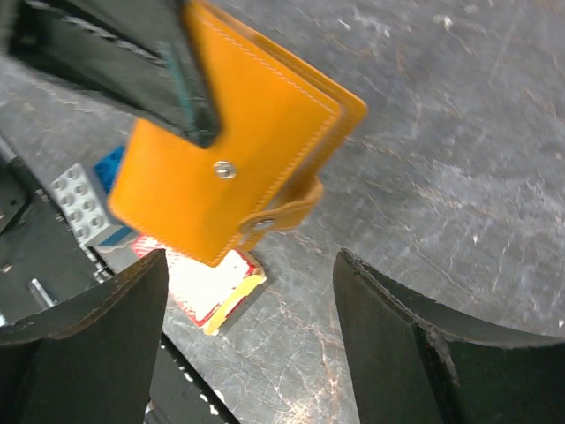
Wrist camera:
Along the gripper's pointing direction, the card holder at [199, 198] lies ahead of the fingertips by 34 mm.
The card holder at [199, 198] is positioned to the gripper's left.
